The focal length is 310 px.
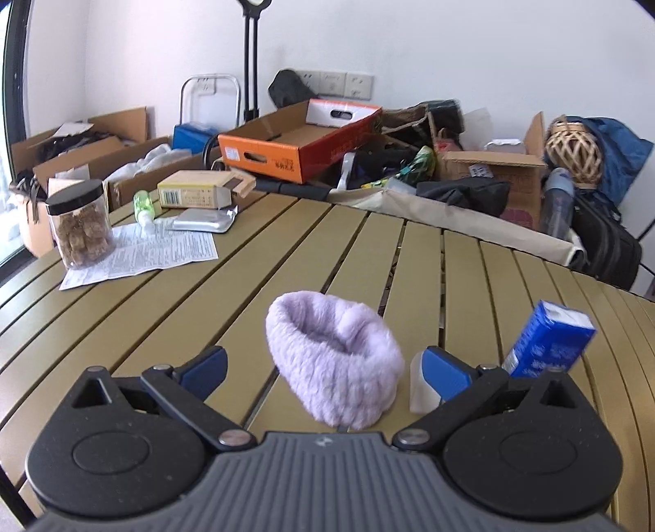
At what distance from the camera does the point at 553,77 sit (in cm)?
59.9

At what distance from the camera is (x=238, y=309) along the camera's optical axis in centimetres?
27.0

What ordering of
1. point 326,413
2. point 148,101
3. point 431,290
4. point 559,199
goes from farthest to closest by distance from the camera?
point 148,101 > point 559,199 > point 431,290 > point 326,413

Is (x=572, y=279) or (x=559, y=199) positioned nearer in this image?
(x=572, y=279)

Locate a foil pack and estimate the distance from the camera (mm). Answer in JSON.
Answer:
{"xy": [203, 221], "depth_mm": 388}

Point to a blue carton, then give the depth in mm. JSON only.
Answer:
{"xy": [547, 346], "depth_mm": 174}

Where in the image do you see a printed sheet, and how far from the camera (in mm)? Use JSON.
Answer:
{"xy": [143, 254], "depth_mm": 327}

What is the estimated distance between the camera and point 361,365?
0.528 feet

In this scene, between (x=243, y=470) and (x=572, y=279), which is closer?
(x=243, y=470)

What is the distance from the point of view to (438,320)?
0.276m

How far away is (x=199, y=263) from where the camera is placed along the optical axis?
0.326 m

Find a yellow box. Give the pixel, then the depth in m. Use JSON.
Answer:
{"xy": [197, 192], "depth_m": 0.425}

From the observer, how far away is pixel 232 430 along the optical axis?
63 mm

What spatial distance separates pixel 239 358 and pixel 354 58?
0.953m

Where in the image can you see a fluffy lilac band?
(334, 360)

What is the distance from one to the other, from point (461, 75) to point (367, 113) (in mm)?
373

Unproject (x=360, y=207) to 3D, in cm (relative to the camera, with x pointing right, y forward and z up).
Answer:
(5.7, 49.5, 10.9)

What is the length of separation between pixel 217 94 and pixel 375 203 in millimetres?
899

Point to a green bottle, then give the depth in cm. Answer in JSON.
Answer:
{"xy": [143, 207], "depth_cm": 39.3}

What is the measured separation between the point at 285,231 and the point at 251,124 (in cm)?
39.3

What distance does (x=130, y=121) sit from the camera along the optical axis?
3.566 feet

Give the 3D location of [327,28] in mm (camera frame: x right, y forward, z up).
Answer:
(4, 753, 791)

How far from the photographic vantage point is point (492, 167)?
19.55 inches
